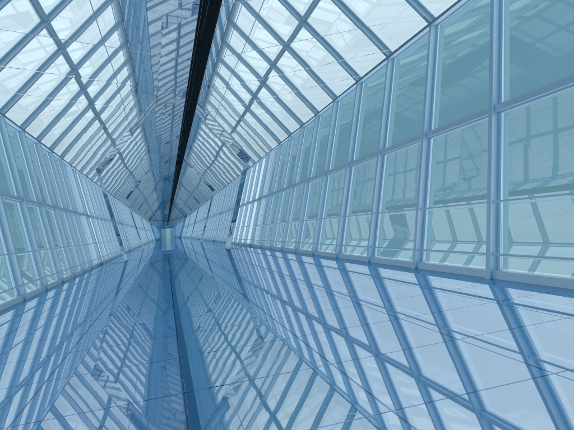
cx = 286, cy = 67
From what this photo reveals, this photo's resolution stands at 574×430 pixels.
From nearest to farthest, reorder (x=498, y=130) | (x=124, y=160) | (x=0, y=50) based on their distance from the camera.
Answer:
(x=498, y=130)
(x=0, y=50)
(x=124, y=160)

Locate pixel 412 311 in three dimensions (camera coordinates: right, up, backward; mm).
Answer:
(1244, -2418, -4691)

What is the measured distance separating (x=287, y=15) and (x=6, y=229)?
808cm

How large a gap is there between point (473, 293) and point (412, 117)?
34.5 m

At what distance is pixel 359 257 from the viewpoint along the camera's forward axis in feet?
33.8

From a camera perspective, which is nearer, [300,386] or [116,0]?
[300,386]

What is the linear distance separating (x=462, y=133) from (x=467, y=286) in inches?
1489

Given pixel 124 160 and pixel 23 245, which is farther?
pixel 23 245

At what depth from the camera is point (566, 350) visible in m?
3.06

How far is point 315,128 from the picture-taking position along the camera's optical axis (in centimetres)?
1680

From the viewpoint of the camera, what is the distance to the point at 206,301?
6.86 metres

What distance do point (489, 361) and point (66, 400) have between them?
9.14 feet

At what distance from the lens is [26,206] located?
12117mm

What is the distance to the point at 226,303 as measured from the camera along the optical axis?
21.2ft

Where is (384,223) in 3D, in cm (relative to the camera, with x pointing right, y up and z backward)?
(639, -1028, -3117)

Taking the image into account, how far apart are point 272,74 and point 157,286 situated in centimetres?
486

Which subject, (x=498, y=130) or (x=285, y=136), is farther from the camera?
(x=285, y=136)

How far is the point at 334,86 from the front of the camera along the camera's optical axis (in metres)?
12.9

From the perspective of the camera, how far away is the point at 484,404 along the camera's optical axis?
7.83 ft

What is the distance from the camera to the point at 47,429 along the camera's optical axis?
269 centimetres

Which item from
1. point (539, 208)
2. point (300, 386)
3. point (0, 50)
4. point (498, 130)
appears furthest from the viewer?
point (539, 208)

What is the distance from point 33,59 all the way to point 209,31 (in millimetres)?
3526

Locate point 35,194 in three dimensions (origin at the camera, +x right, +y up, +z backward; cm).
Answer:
(-745, -376, -1407)
